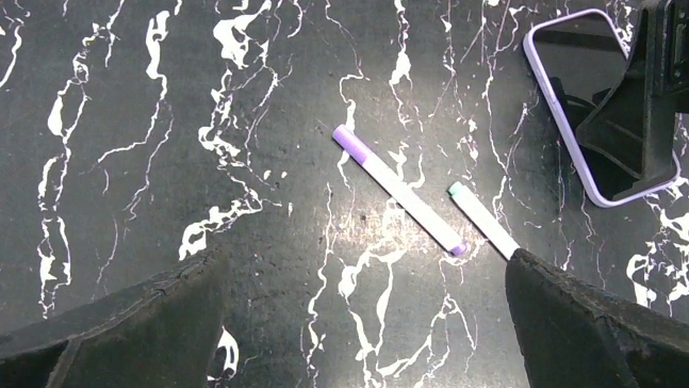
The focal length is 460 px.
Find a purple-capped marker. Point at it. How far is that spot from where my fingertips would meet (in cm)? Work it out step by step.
Where the fingertips would meet: at (366, 258), depth ≈ 14.9 cm
Purple-capped marker: at (358, 150), depth ≈ 32.3 cm
Ahead = object depth - fingertip depth = 32.3 - 14.9 = 17.4 cm
Right of the fingertips ≈ -0.9 cm
Down from the fingertips ≈ -5.5 cm
Straight-line distance = √(ahead² + right² + down²) = √(17.4² + (-0.9)² + (-5.5)²) = 18.3 cm
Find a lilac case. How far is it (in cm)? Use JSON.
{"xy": [596, 198], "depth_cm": 33.7}
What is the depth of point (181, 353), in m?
0.112
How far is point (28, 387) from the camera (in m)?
0.063
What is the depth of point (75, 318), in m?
0.089
